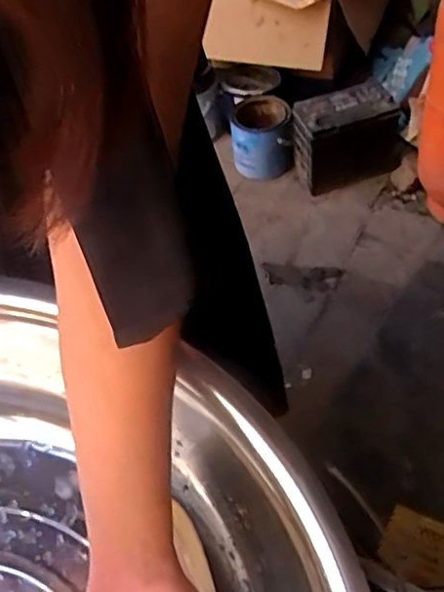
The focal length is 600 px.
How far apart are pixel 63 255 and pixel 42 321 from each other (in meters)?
0.153

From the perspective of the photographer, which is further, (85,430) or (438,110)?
(438,110)

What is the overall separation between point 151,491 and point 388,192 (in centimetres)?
128.2

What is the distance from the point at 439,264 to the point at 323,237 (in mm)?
282

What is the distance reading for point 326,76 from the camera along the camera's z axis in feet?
5.238

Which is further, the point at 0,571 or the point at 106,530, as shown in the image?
the point at 0,571

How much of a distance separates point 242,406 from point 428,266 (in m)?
0.982

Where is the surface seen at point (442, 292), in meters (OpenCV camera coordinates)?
(0.477, -0.008, 1.268)

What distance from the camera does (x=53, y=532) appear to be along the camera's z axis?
54.0cm

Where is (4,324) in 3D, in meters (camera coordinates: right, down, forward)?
(-0.181, 0.024, 0.506)

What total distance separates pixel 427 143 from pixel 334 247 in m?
0.316

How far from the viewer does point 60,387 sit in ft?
1.798

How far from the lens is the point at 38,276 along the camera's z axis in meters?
0.489

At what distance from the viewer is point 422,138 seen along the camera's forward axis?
137.9cm

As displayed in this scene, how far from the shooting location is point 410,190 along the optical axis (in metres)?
1.503

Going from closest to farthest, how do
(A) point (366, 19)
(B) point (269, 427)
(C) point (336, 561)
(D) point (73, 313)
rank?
1. (D) point (73, 313)
2. (C) point (336, 561)
3. (B) point (269, 427)
4. (A) point (366, 19)

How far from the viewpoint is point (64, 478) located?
56.9 centimetres

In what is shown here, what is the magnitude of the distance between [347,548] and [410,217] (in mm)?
1173

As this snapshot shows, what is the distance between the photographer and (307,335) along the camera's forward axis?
1301 millimetres

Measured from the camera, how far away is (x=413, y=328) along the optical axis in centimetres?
122.2

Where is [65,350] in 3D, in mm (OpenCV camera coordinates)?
(-100, 35, 386)

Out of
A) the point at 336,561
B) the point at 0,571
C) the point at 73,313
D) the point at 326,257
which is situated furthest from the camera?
the point at 326,257

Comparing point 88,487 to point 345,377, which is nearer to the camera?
point 88,487
